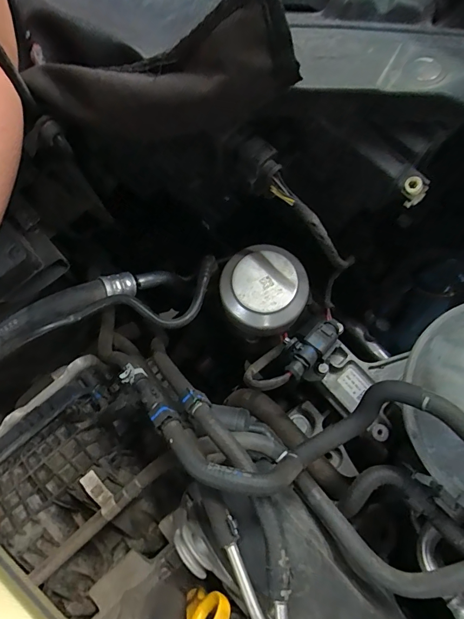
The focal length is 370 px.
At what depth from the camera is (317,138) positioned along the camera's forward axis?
300 mm

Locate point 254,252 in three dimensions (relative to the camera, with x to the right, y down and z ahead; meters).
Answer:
(0.022, -0.055, 0.361)

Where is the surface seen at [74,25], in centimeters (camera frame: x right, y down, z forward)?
(-11.4, -20.6, 27.1)

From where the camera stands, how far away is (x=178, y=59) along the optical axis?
0.233 m

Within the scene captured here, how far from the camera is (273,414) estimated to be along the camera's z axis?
1.223 feet

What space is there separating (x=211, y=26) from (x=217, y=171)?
0.360 ft

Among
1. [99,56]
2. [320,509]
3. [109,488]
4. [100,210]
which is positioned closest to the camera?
[99,56]

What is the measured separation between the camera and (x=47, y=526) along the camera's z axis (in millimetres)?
356

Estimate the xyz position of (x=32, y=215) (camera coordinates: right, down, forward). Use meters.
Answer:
(-0.208, -0.098, 0.390)

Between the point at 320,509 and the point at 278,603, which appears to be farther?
the point at 320,509

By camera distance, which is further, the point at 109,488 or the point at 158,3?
the point at 109,488

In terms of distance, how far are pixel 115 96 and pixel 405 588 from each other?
1.297 ft

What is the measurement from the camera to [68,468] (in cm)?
36.6

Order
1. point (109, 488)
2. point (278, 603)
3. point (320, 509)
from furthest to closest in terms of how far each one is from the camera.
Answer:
point (109, 488) > point (320, 509) > point (278, 603)

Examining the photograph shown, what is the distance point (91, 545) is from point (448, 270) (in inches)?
18.76

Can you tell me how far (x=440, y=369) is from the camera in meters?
0.276

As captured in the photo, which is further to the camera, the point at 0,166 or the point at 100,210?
the point at 100,210

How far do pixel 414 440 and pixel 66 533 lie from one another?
331mm

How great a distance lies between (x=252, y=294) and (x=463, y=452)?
202 millimetres

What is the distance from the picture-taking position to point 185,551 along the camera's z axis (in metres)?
0.261

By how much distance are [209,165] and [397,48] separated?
0.499ft

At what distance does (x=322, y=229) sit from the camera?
0.299m

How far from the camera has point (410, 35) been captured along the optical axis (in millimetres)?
251
